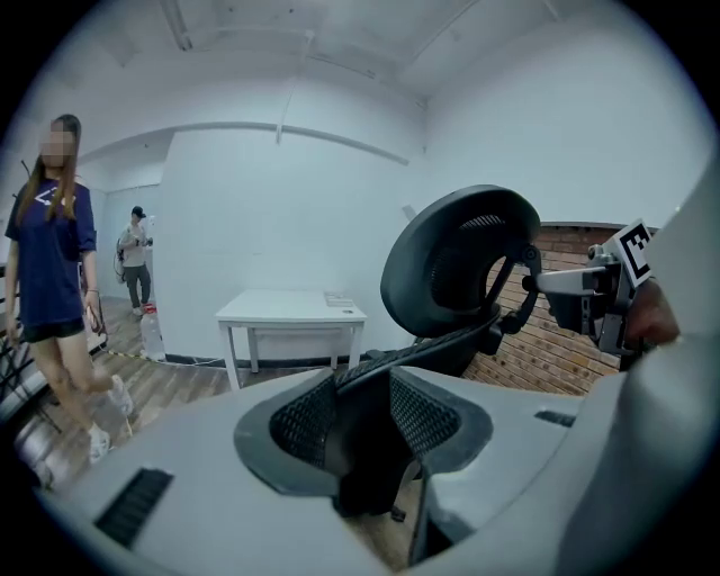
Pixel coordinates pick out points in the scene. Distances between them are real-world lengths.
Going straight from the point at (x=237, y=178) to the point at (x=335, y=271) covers 1158 millimeters.
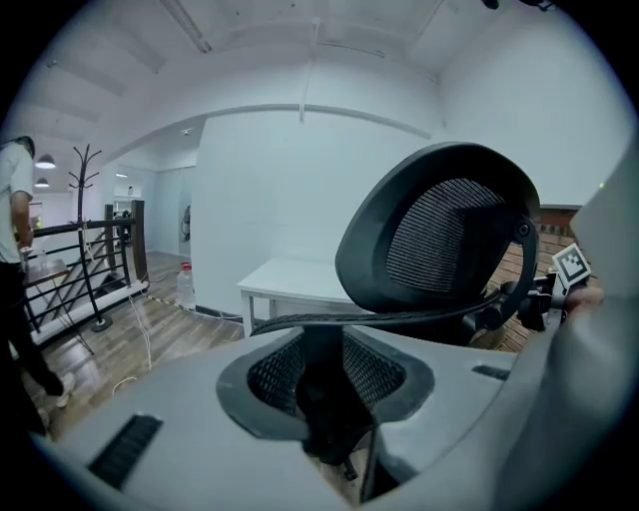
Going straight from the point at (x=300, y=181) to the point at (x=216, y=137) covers 1014 millimeters.
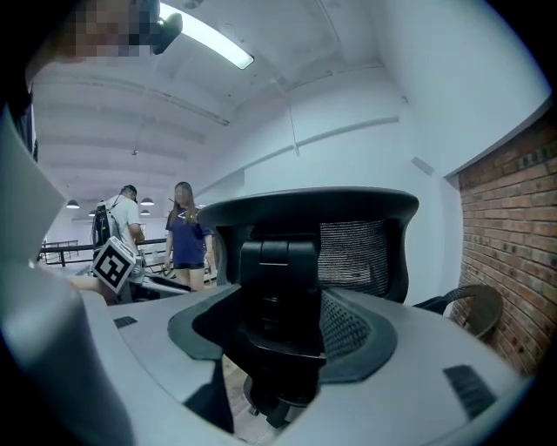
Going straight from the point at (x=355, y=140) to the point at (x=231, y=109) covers 2464 millimeters.
